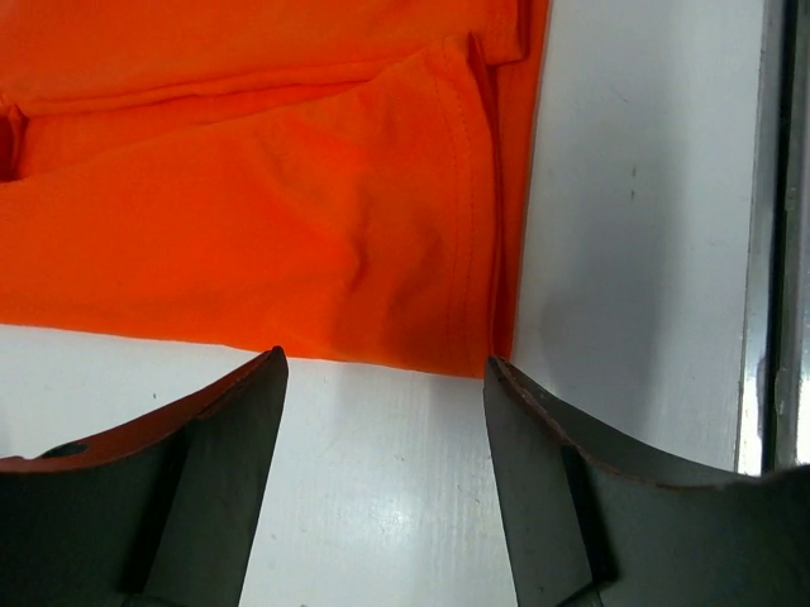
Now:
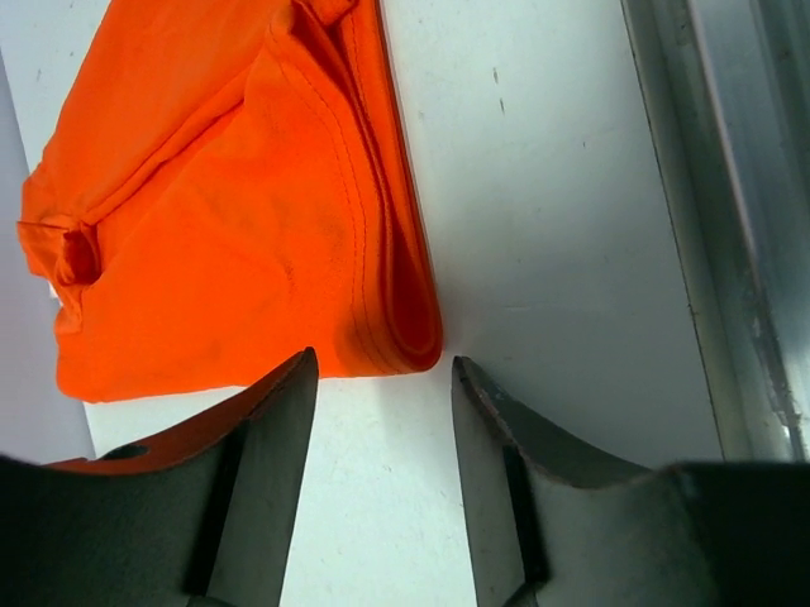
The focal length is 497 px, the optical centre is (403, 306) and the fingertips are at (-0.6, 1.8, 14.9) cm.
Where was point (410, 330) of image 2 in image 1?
[497, 346]
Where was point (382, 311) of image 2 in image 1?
[486, 328]
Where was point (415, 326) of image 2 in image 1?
[500, 343]
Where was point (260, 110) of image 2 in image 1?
[381, 104]
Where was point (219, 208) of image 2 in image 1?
[285, 169]
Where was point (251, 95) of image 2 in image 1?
[378, 87]
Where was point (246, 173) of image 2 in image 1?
[332, 151]
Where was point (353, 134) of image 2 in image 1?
[486, 166]
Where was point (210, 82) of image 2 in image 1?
[319, 53]
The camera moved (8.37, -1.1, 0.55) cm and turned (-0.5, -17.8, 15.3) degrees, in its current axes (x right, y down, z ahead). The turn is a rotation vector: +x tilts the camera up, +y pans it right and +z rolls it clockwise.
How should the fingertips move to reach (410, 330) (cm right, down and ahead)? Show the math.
Same point in image 1: (497, 346)
Lens distortion: small
Corrected for the turn = (497, 346) rotated by (0.5, 17.8, -15.3) degrees = (679, 295)
Disparity in x = 679 - 410 = 269 px
Pixels from centre = 679 - 403 = 276 px
Depth = (focal length * move right - pixels from centre * move ahead) / disparity = (497 * 8.37 - 276 * 0.55) / 269 = (4159.89 - 151.8) / 269 = 4008.09 / 269 = 14.9 cm
Right of the camera = (x - centre x) * depth / focal length = (410 - 403) * 14.9 / 497 = 0.2 cm
Down from the camera = (y - centre y) * depth / focal length = (330 - 306) * 14.9 / 497 = 0.7 cm
Offset = (right, down, depth) - fingertips = (0.2, 0.7, 14.9) - (-0.6, 1.8, 14.9) = (0.8, -1.1, 0.0) cm
Between the fingers? maybe
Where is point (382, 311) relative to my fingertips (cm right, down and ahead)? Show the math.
Same point in image 1: (486, 328)
Lens distortion: small
Corrected for the turn = (486, 328) rotated by (0.5, 17.8, -15.3) degrees = (660, 279)
Disparity in x = 660 - 382 = 278 px
Pixels from centre = 660 - 403 = 257 px
Depth = (focal length * move right - pixels from centre * move ahead) / disparity = (497 * 8.37 - 257 * 0.55) / 278 = (4159.89 - 141.35) / 278 = 4018.54 / 278 = 14.5 cm
Right of the camera = (x - centre x) * depth / focal length = (382 - 403) * 14.5 / 497 = -0.6 cm
Down from the camera = (y - centre y) * depth / focal length = (311 - 306) * 14.5 / 497 = 0.1 cm
Offset = (right, down, depth) - fingertips = (-0.6, 0.1, 14.5) - (-0.6, 1.8, 14.9) = (0.0, -1.7, -0.4) cm
Between the fingers? maybe
